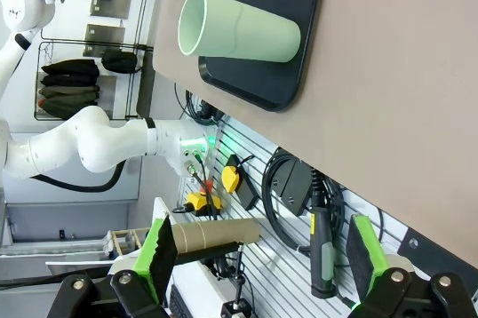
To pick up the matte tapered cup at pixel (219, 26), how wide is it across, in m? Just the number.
0.073
